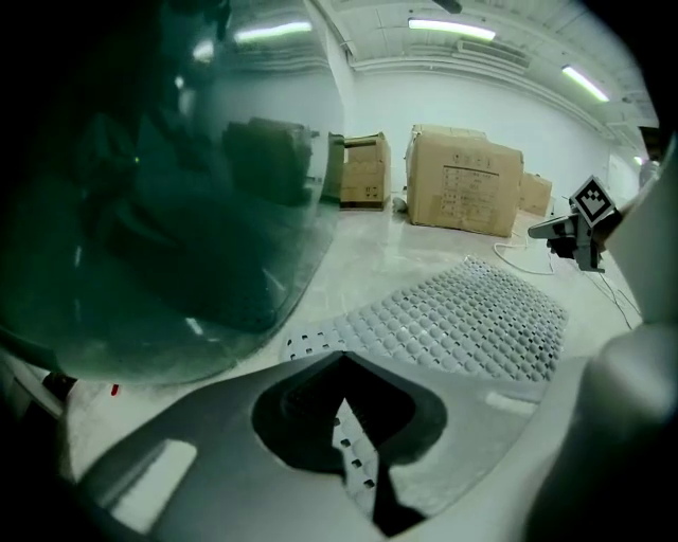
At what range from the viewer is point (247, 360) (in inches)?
8.89

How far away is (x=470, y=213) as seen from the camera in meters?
0.616

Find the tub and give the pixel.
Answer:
[159,211]

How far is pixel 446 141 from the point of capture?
49.8 centimetres

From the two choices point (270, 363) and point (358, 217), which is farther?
point (358, 217)

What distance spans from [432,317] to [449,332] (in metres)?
0.044

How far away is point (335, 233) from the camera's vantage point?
71.7 cm

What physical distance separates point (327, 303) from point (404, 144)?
10.742 feet

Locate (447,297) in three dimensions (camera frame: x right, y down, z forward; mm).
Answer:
(239, 53, 311)

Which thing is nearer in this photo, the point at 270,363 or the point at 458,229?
the point at 270,363

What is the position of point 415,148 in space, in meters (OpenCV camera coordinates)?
(0.348, -0.565, 0.572)

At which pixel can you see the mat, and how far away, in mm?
[466,317], 262 mm

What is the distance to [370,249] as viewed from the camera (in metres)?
0.547

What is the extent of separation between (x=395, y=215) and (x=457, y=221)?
38.4cm

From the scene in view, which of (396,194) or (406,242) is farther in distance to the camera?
(396,194)

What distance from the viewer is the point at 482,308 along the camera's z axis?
270mm

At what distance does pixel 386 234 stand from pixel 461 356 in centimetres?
55.9

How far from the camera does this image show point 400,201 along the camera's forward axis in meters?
1.052

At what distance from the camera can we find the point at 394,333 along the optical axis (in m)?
0.257
